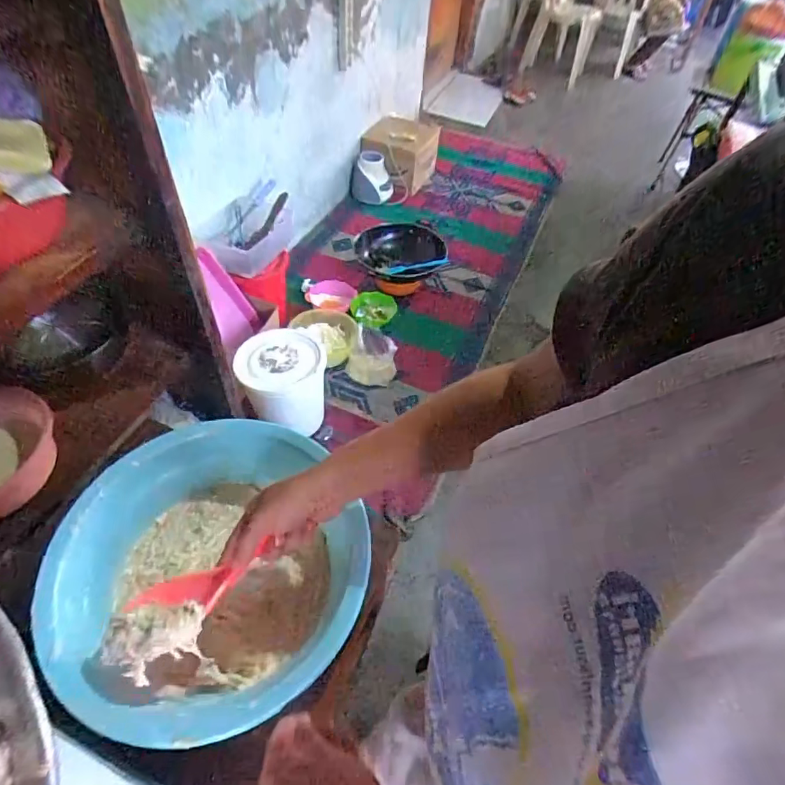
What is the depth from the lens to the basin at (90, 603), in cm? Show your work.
Opposite edges: (34, 583), (367, 583)
True span parallel to the image plane ≈ 32.5 cm
Span in pixels = 367 − 34 = 333 px
Focal length ≈ 490 px
Depth = focal length × true span / span in pixels = 490 × 32.5 / 333 = 47.8 cm
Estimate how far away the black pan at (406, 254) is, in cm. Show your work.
Opposite edges: (354, 250), (447, 250)
True span parallel to the image plane ≈ 36.1 cm
Span in pixels = 447 − 354 = 93 px
Depth = focal length × true span / span in pixels = 490 × 36.1 / 93 = 190.2 cm
